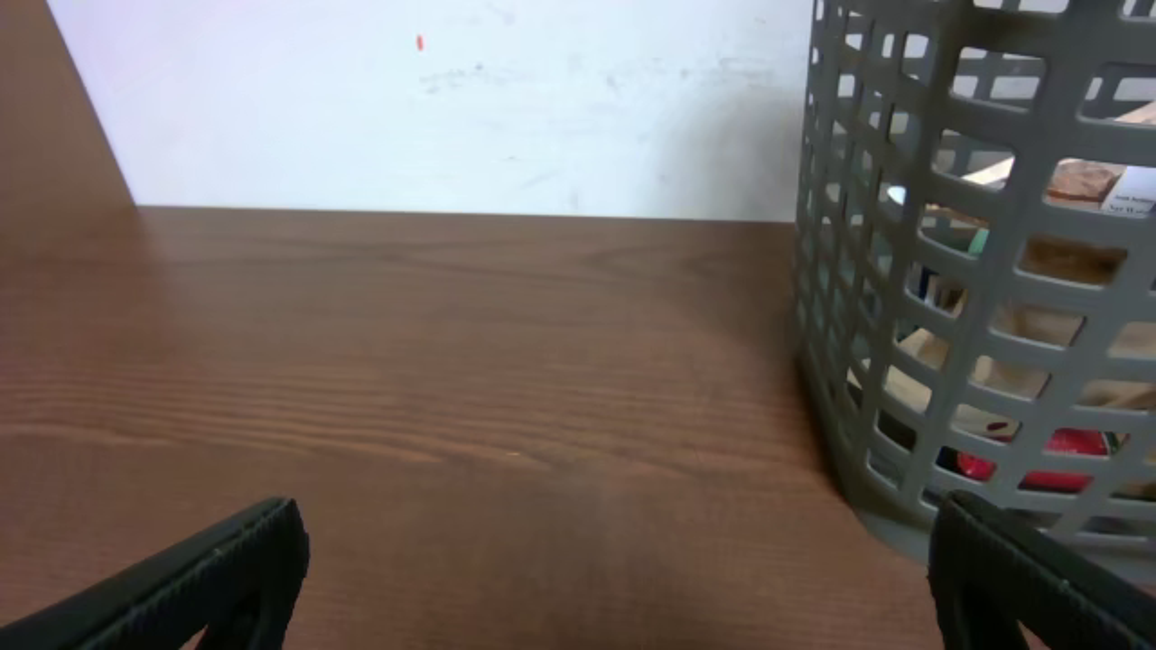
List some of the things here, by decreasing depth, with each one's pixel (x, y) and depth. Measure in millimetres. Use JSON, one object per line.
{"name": "red object", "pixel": [1066, 439], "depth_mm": 205}
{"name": "gray plastic basket", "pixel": [956, 316], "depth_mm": 192}

